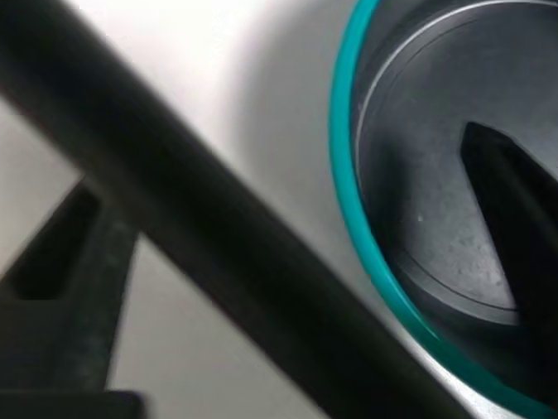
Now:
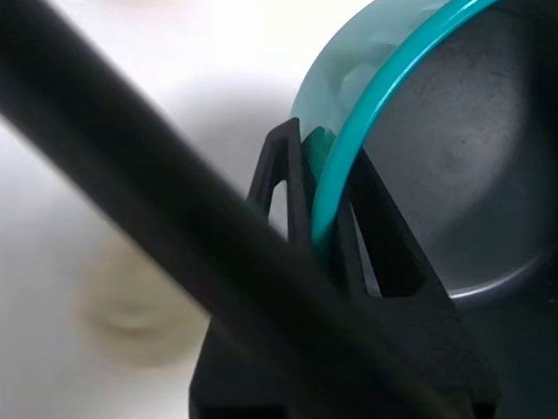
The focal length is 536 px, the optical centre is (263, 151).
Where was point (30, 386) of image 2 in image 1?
out of view
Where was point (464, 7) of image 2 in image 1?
moved
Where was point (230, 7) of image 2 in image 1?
out of view
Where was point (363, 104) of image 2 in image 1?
moved
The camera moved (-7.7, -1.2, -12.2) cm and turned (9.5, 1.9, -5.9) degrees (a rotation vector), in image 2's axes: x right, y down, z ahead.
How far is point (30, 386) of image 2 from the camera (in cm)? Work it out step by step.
In image 1: out of view, so can't triangulate
Estimated depth ≈ 27.2 cm
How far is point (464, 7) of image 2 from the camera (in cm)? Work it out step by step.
In image 1: it moved, so can't triangulate
Estimated depth ≈ 7.0 cm
